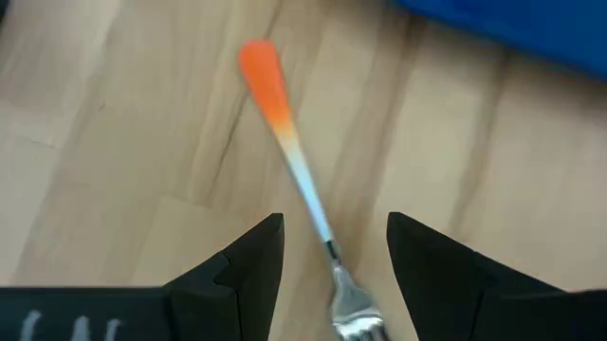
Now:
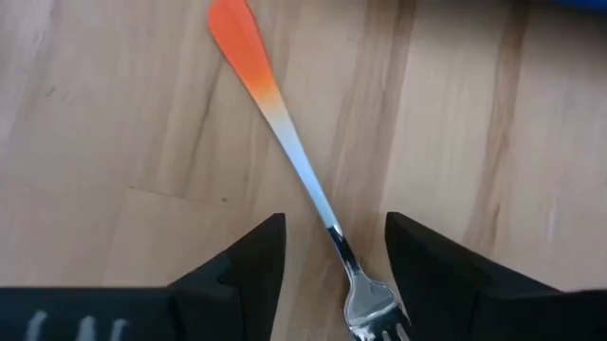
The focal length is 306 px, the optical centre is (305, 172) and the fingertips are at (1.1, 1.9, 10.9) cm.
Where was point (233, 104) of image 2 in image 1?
[254, 129]
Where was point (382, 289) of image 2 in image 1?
[363, 293]
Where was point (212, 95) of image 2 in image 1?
[238, 121]
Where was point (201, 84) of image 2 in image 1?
[228, 112]
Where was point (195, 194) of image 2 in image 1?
[218, 204]
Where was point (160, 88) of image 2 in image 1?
[194, 113]
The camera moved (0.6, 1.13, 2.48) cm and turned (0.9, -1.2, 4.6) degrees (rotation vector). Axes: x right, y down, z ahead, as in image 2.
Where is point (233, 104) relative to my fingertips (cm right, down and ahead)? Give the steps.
Match in image 1: (254, 129)
Lens distortion: small
Without the rotation = (254, 129) rotated by (-0.9, 1.2, -4.6) degrees = (258, 138)
Shift in y = 138 - 104 = 34 px
Pixels from centre = 138 - 172 = -34 px
Depth = (focal length * move down - pixels from centre * move ahead) / shift = (306 * 1.13 - (-34) * 2.48) / 34 = (345.78 - (-84.32)) / 34 = 430.1 / 34 = 12.7 cm
Right of the camera = (x - centre x) * depth / focal length = (233 - 305) * 12.7 / 306 = -3.0 cm
Down from the camera = (y - centre y) * depth / focal length = (104 - 172) * 12.7 / 306 = -2.8 cm
From the fingertips = (right, down, depth) - fingertips = (-3.0, -2.8, 12.7) - (1.1, 1.9, 10.9) = (-4.1, -4.7, 1.8) cm
Would closing now pinch that exact spot? no
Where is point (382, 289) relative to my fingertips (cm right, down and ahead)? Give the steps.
Match in image 1: (363, 293)
Lens distortion: small
Without the rotation = (363, 293) rotated by (-0.9, 1.2, -4.6) degrees = (380, 294)
Shift in y = 294 - 289 = 5 px, too small to triangulate
Estimated depth ≈ 11.1 cm
Right of the camera = (x - centre x) * depth / focal length = (382 - 305) * 11.1 / 306 = 2.8 cm
Down from the camera = (y - centre y) * depth / focal length = (289 - 172) * 11.1 / 306 = 4.2 cm
From the fingertips = (right, down, depth) - fingertips = (2.8, 4.2, 11.1) - (1.1, 1.9, 10.9) = (1.7, 2.3, 0.2) cm
Would closing now pinch that exact spot? no
